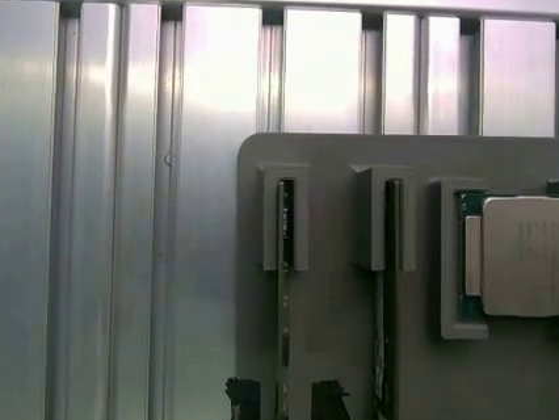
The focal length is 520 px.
The camera sees the spot at pixel column 247, row 418 at a depth of 12.2cm.
The camera sees the thin green circuit-board ram stick at column 285, row 277 at a depth of 18.1cm.
The camera sees the grey plastic holder tray at column 335, row 318 at a depth of 19.5cm.
The camera sees the spot at pixel column 134, row 232 at a depth of 19.8cm.
The camera sees the spot at pixel column 522, row 360 at a depth of 20.0cm.
